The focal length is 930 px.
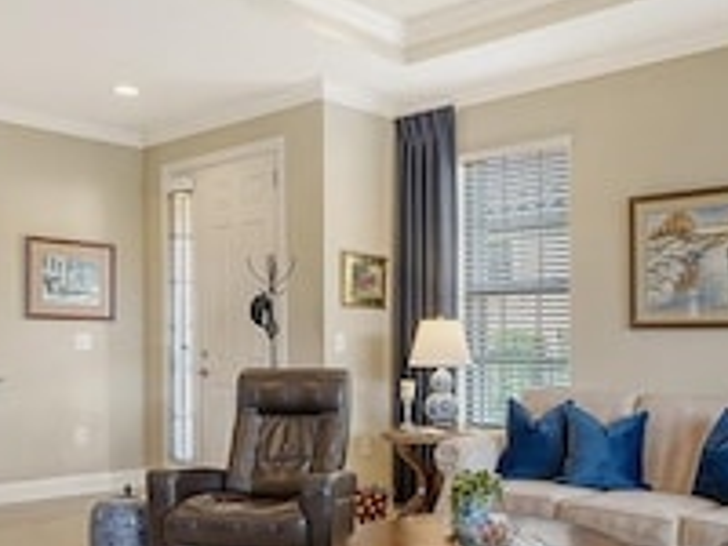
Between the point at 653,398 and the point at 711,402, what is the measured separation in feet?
0.97

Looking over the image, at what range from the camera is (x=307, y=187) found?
599 centimetres

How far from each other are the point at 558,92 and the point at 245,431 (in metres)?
2.66

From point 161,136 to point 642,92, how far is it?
149 inches

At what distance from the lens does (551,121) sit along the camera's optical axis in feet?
17.9

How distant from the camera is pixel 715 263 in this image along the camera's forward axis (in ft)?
15.1

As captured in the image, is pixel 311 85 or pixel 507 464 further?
pixel 311 85

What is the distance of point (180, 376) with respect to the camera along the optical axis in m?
7.21

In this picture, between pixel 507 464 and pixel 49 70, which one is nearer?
pixel 507 464

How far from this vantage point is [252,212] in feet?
21.2

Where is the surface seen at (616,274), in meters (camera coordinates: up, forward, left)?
(-0.02, 5.05, -1.42)

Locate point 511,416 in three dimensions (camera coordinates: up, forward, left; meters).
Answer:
(-0.74, 4.62, -0.77)

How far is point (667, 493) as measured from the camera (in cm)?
411

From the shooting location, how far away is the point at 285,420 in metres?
4.53

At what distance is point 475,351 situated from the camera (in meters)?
5.82

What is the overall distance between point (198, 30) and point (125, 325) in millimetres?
3050

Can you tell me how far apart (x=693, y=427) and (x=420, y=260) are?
7.27 ft

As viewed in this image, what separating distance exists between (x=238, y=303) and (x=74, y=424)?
1.63 meters

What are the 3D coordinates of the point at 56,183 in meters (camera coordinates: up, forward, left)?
(0.62, 6.94, 2.18)

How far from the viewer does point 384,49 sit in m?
5.32

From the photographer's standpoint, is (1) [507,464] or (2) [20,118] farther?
(2) [20,118]
